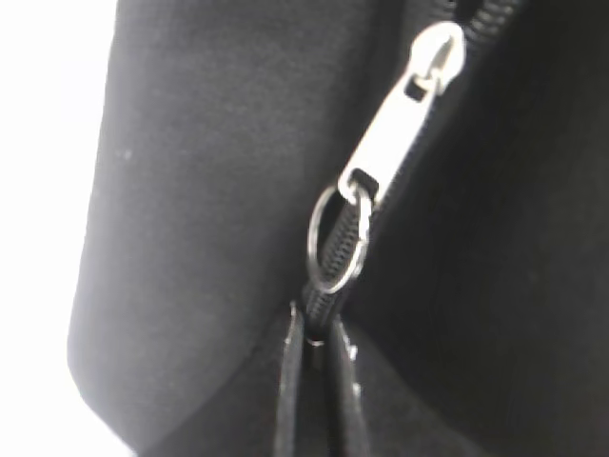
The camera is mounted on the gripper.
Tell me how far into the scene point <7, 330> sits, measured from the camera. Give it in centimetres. 15.6 centimetres
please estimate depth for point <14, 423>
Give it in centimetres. 13.3 centimetres
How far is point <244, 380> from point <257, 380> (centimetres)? 0.2 centimetres
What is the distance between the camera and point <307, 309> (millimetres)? 109 millimetres
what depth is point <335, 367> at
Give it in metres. 0.090 metres
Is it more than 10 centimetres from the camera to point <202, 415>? Nope
